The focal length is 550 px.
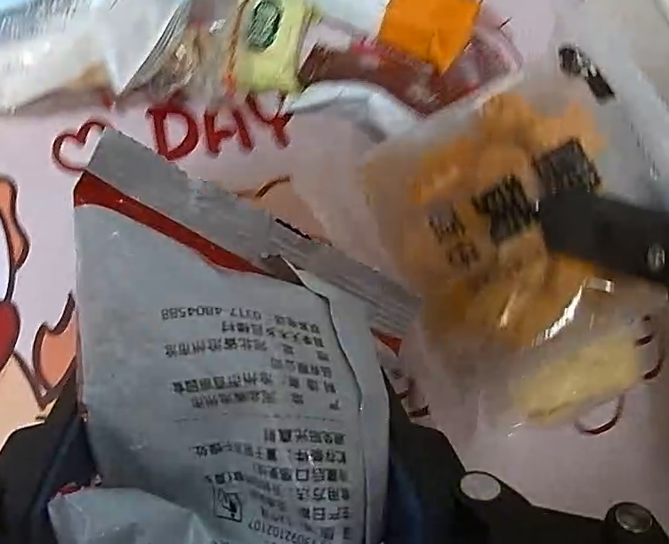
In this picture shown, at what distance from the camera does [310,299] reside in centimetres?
10.8

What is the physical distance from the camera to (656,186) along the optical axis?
6.18 inches

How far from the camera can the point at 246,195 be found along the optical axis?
0.235m

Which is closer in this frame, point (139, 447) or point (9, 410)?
point (139, 447)

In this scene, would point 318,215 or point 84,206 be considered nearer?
point 84,206

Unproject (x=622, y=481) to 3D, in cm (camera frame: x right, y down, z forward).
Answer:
(15.0, 10.4, 23.4)

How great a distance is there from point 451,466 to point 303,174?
175mm

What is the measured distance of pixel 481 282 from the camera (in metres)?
0.168

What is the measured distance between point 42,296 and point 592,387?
9.13 inches

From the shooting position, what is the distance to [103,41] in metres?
0.172

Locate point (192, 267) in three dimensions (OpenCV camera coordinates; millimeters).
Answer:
(-26, -1, 97)

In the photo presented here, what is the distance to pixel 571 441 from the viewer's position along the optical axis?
23.4 cm

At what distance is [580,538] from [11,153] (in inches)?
9.98

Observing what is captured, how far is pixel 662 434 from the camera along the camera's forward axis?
24.8 cm

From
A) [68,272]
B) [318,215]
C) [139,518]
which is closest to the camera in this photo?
[139,518]

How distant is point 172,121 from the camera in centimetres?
23.8

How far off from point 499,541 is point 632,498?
222mm

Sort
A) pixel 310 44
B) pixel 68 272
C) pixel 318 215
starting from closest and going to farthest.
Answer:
pixel 68 272 → pixel 318 215 → pixel 310 44

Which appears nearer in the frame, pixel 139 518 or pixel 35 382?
pixel 139 518

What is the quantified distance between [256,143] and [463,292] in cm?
12.3

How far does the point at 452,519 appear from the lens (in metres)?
0.080

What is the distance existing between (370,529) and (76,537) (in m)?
0.049

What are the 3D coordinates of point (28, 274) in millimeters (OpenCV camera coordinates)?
(-125, 2, 201)
